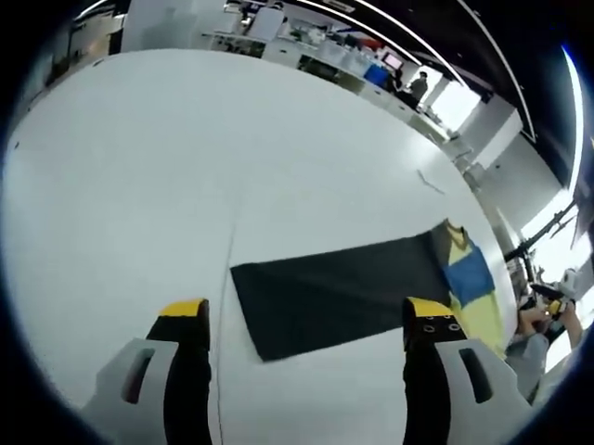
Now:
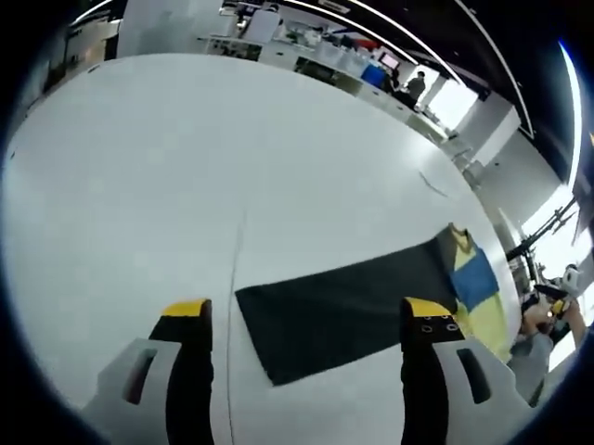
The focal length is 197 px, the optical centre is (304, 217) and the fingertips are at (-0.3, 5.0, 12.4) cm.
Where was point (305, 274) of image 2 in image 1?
[298, 256]
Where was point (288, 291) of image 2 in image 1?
[281, 271]
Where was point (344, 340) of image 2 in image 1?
[335, 322]
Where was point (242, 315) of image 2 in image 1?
[236, 290]
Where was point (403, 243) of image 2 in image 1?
[396, 233]
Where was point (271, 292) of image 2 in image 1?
[265, 270]
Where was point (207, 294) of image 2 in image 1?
[203, 283]
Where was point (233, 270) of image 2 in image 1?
[229, 248]
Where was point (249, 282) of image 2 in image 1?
[244, 259]
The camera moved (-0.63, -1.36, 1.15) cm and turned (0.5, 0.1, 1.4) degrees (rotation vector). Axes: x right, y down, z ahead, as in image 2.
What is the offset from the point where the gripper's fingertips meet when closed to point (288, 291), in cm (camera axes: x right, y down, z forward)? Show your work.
Same point in image 1: (281, 271)
Lens distortion: too large to triangulate
Depth ≈ 16.6 cm
Right of the camera ≈ -1.5 cm
Down from the camera ≈ 6.5 cm
From the fingertips = (right, down, depth) - fingertips = (-1.5, 6.5, 16.6) - (-0.3, 5.0, 12.4) = (-1.2, 1.5, 4.2) cm
Between the fingers? no
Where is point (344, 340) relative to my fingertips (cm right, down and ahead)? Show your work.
Same point in image 1: (335, 322)
Lens distortion: too large to triangulate
Depth ≈ 15.5 cm
Right of the camera ≈ 3.7 cm
Down from the camera ≈ 11.4 cm
From the fingertips = (right, down, depth) - fingertips = (3.7, 11.4, 15.5) - (-0.3, 5.0, 12.4) = (4.0, 6.4, 3.1) cm
Between the fingers? no
